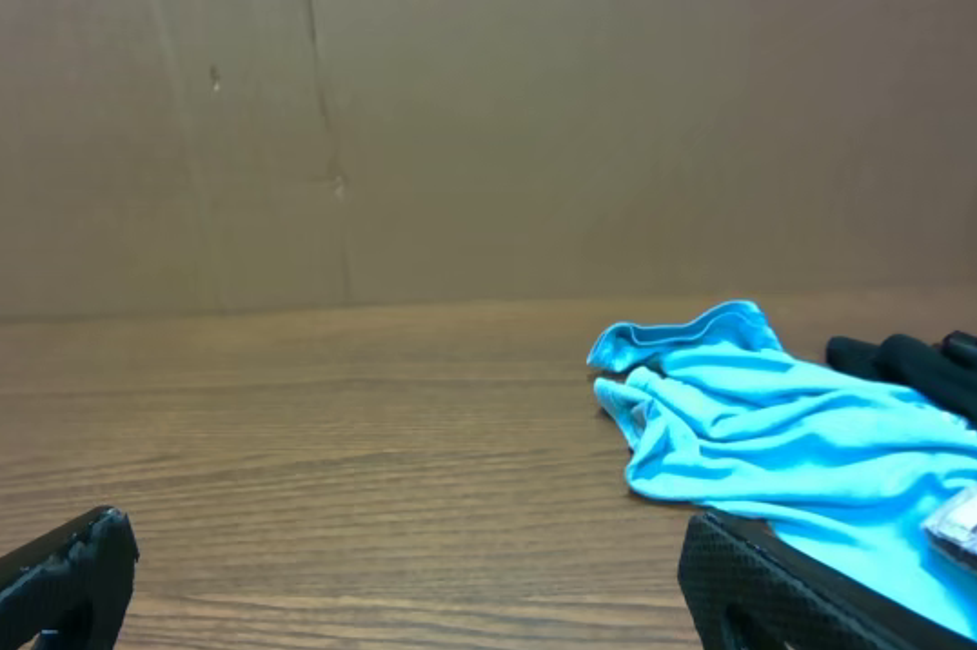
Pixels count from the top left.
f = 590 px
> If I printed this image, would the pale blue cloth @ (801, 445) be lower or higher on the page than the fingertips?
higher
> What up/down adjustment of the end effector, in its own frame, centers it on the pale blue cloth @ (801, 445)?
down: 13.8 centimetres
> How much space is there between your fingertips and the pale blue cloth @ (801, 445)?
34.6 centimetres
